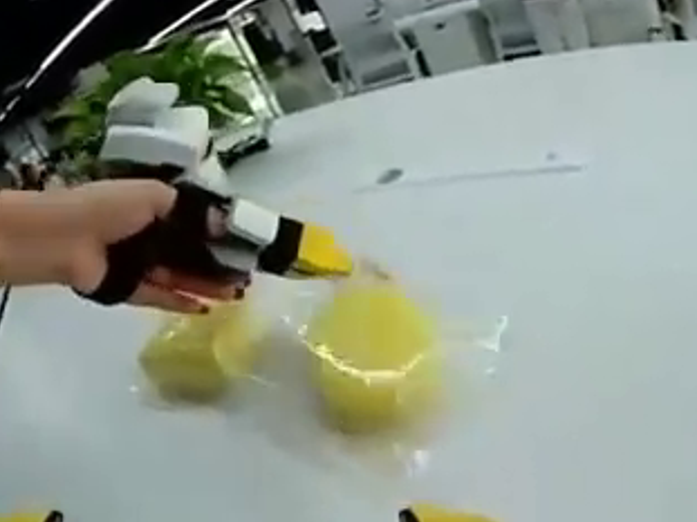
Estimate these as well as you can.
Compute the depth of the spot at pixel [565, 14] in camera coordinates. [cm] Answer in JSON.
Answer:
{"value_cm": 224.6}
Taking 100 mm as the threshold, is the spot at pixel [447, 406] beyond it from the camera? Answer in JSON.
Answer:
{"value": true}
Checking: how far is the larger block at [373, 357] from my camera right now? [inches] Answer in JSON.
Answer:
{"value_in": 10.5}
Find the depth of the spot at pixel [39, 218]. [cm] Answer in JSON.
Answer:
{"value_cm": 22.7}
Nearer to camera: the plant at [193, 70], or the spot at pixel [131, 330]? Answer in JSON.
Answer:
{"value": "spot at pixel [131, 330]"}
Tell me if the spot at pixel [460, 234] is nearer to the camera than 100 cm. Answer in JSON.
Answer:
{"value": true}
